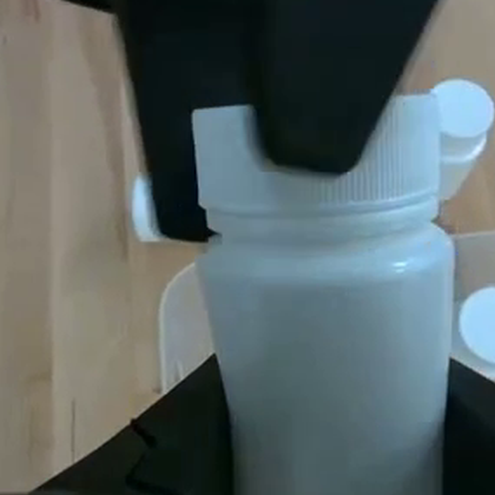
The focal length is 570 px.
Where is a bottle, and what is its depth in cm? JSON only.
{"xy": [323, 264], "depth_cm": 7.6}
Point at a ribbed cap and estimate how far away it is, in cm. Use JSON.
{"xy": [247, 186], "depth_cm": 7.6}
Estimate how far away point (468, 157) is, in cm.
30.5
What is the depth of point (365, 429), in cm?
8.2
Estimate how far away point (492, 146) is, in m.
0.365
